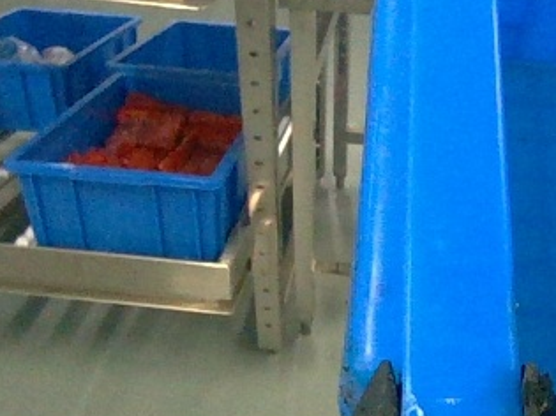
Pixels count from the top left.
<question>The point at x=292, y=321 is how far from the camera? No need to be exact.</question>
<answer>155 cm</answer>
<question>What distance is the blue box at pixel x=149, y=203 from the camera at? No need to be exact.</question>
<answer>119 cm</answer>
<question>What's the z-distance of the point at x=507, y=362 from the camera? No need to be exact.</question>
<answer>8 cm</answer>
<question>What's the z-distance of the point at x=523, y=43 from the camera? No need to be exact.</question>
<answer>30 cm</answer>
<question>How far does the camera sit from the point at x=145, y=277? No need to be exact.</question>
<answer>126 cm</answer>
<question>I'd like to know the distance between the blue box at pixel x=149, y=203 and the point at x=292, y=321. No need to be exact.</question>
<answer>50 cm</answer>
